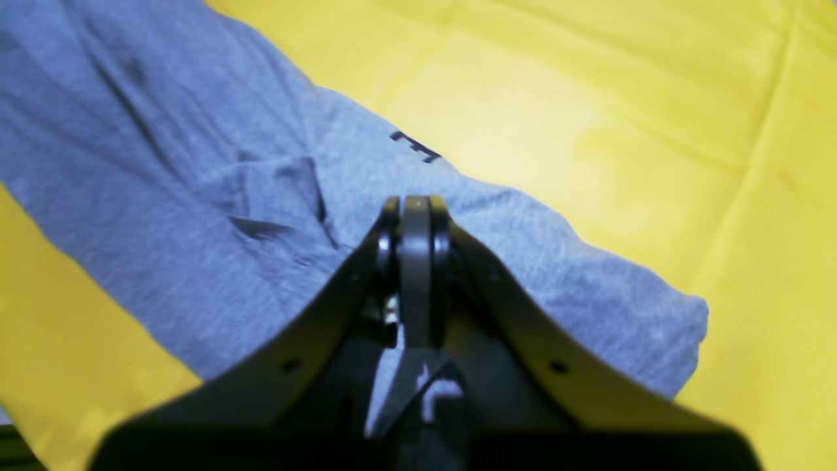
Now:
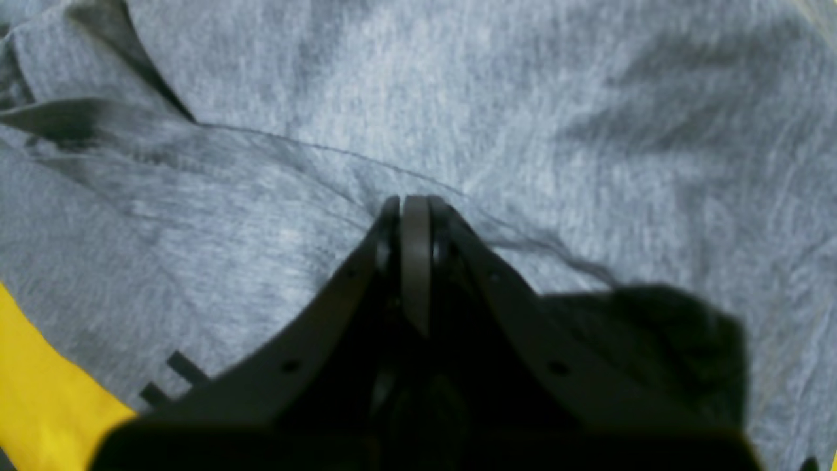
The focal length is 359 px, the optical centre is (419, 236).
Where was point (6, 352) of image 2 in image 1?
[81, 336]
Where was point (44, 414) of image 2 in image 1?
[106, 393]
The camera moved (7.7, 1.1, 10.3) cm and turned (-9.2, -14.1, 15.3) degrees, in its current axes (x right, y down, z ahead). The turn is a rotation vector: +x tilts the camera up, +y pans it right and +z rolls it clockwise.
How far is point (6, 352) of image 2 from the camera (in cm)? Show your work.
Same point in image 1: (81, 336)
Lens distortion: too large to triangulate
Depth by eye ≈ 18.0 cm
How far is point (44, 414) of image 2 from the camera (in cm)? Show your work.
Same point in image 1: (106, 393)
Lens distortion: too large to triangulate
Depth by eye ≈ 17.2 cm
